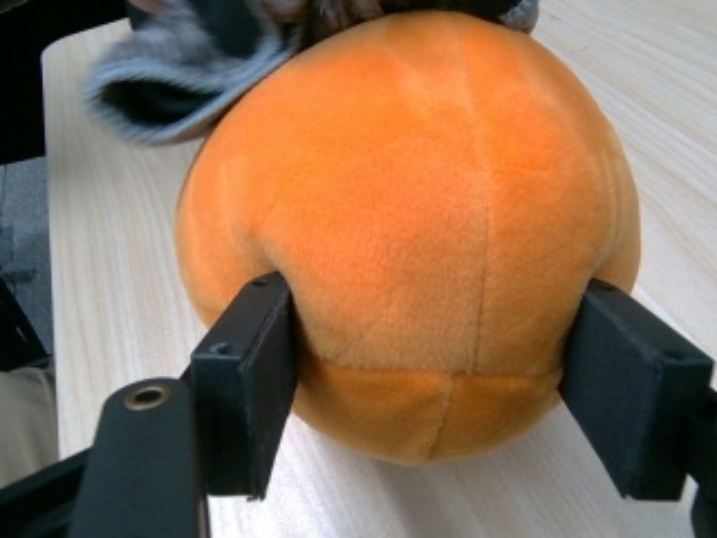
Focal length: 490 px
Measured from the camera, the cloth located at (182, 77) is 12cm away.
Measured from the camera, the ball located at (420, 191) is 8cm away.
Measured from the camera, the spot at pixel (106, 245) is 25cm away.
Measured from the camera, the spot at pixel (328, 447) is 17cm away.
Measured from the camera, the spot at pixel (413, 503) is 16cm away.
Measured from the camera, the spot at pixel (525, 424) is 9cm away.
